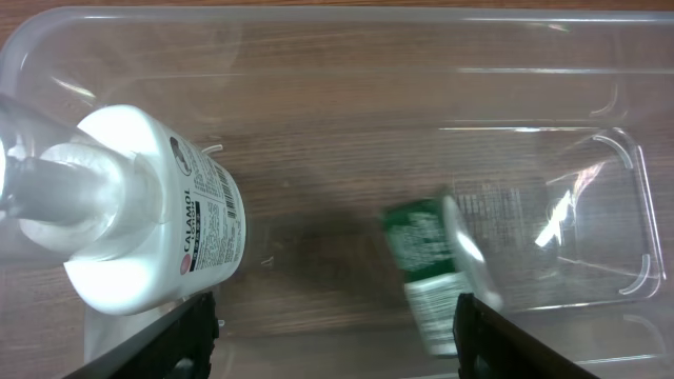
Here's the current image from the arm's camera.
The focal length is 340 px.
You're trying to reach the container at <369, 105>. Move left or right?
right
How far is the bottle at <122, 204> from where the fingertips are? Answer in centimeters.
6
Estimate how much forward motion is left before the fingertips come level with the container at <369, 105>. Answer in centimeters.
14
